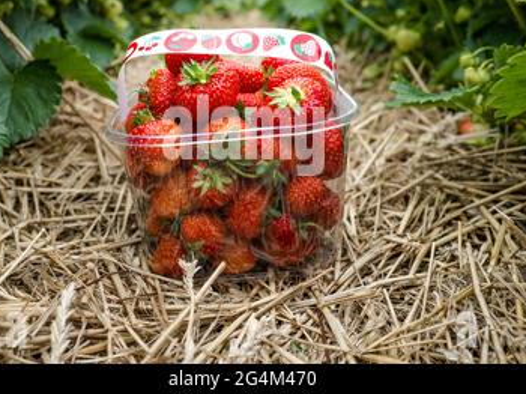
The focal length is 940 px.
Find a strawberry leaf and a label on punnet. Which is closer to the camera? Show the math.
Strawberry leaf: at (17, 75), depth ~ 69.9 cm
Label on punnet: at (239, 45), depth ~ 57.2 cm
Depths: 57.2 < 69.9
Closer: label on punnet
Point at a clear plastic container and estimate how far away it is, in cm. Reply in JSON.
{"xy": [233, 146], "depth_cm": 54.4}
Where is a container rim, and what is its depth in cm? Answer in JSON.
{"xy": [256, 131], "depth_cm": 54.3}
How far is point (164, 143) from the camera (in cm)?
55.4
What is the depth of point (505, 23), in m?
0.767
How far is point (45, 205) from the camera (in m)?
0.658
